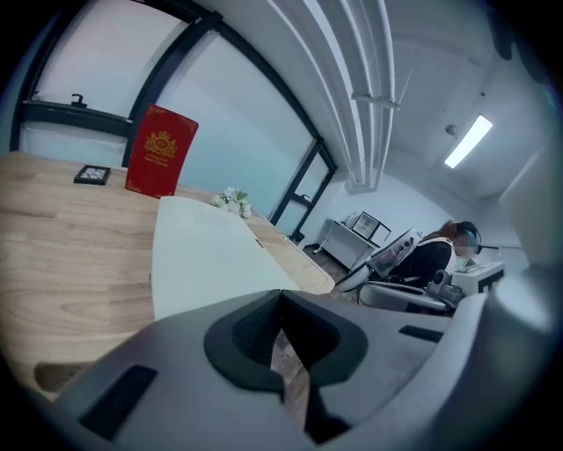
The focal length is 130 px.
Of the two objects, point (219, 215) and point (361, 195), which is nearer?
point (219, 215)

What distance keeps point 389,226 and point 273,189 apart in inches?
105.72

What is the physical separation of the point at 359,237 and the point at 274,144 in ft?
7.61

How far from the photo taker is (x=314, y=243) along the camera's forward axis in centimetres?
312.8

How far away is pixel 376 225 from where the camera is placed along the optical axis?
2362 mm

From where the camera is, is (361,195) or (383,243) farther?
(361,195)

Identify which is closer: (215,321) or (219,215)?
(215,321)

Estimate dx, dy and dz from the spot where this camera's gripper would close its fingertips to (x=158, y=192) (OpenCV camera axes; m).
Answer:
(-0.400, -0.163, 0.230)

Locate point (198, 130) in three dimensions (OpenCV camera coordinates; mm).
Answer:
(-564, -667, 728)

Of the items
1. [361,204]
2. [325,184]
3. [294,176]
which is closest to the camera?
[294,176]

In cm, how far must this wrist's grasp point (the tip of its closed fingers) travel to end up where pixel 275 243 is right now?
42.9

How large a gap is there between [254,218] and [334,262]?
2885mm

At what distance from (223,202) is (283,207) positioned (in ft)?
4.53

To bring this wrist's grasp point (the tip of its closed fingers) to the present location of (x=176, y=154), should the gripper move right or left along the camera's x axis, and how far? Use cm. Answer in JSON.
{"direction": "left", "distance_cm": 32.2}

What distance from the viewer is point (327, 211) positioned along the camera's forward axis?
2503mm

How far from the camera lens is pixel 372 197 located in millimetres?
2672

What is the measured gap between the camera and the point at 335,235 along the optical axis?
2.96 meters

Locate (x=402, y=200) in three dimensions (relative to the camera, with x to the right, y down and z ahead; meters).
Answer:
(2.737, -0.572, 2.309)

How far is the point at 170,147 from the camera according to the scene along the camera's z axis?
298 millimetres

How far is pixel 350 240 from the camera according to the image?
278.3 centimetres

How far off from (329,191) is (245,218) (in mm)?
2184

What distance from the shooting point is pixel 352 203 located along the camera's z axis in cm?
290.9

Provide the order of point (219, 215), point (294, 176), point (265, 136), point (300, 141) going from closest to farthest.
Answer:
point (219, 215), point (265, 136), point (300, 141), point (294, 176)

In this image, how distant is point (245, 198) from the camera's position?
56.2 centimetres

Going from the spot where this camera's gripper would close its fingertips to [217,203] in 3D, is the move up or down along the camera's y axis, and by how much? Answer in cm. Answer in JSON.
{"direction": "up", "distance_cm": 14.2}

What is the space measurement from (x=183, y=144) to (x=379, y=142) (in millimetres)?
1869

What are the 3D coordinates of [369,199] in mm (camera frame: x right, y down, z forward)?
(2082, -618, 2717)
